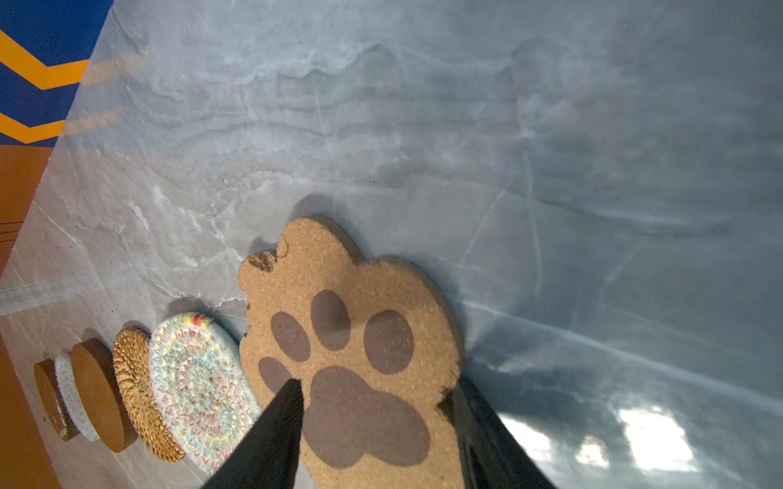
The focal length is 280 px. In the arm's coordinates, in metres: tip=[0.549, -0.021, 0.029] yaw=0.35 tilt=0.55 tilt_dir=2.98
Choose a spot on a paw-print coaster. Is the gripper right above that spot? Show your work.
Paw-print coaster: pixel (355, 328)
Going straight down, the gripper lands at: (391, 375)
Gap right in the image: about -0.016 m
Gap up in the image: about 0.014 m
Image right, in the arm's axes = (cos(yaw), sin(yaw)) = (cos(0.35), sin(0.35)) = (0.939, 0.343)
Image up, in the arm's axes = (-sin(yaw), cos(yaw)) = (-0.343, 0.939)
Move = gap right * image right + gap up * image up = -0.016 * (0.939, 0.343) + 0.014 * (-0.343, 0.939) = (-0.020, 0.008) m
Target = tip + move = (0.549, -0.021) + (-0.020, 0.008) = (0.529, -0.013) m
Length of the move = sqrt((-0.020)^2 + 0.008^2) = 0.022 m
Lined up (within 0.02 m)? 0.022 >= 0.02, so no
